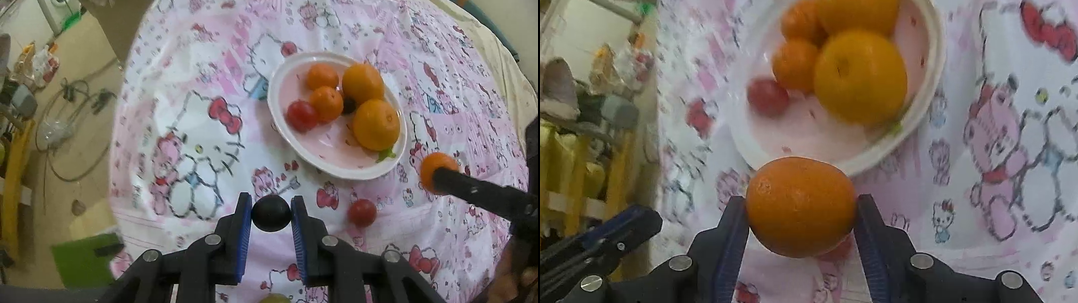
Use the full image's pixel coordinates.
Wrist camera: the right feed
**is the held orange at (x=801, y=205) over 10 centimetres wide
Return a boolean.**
false

